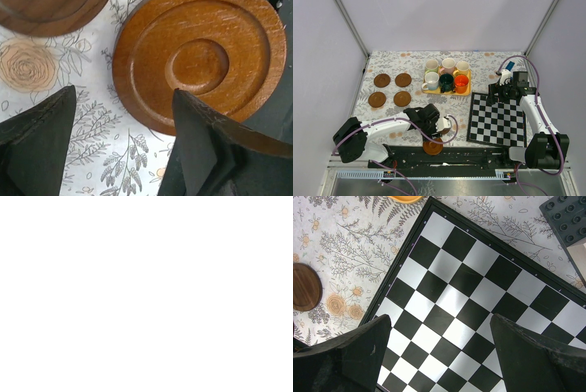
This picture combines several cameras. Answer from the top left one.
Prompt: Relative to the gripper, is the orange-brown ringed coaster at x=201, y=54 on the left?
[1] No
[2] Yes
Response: 1

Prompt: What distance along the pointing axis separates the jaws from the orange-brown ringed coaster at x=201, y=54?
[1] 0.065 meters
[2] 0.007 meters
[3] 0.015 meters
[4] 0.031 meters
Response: 4

